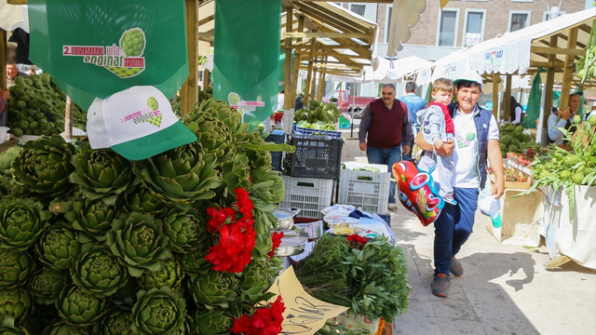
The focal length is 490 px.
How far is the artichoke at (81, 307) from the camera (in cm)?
119.6
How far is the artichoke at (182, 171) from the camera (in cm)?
126.2
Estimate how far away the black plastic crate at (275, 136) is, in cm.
466.0
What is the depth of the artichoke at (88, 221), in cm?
123.2
